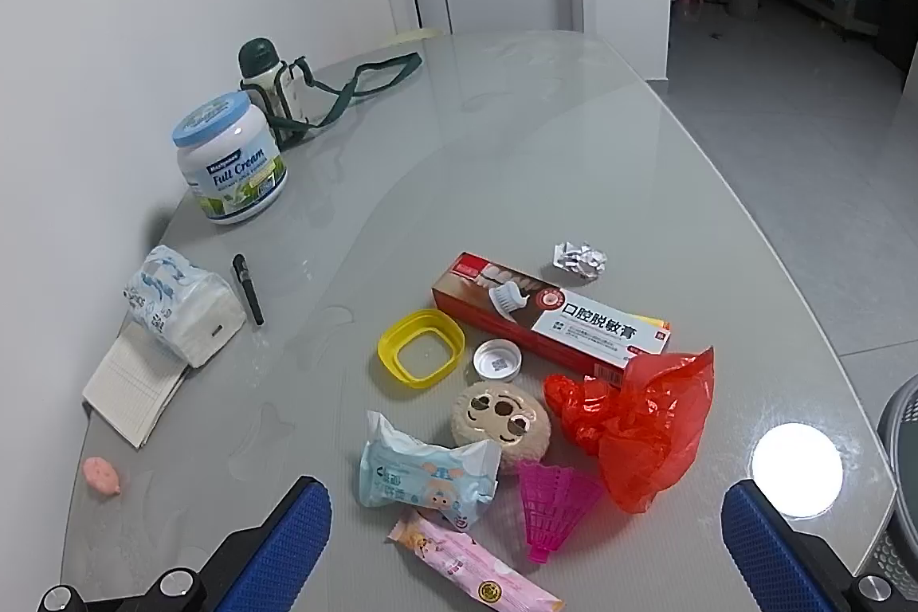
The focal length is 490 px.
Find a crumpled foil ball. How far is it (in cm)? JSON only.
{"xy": [578, 256], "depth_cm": 46.4}
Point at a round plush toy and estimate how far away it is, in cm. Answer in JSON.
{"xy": [500, 421], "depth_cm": 34.6}
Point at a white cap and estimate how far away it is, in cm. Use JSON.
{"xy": [496, 362], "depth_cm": 42.3}
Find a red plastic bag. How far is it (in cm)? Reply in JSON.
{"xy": [638, 426], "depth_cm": 28.2}
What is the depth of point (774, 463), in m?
0.349
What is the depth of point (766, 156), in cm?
186.1
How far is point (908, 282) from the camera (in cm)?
139.0
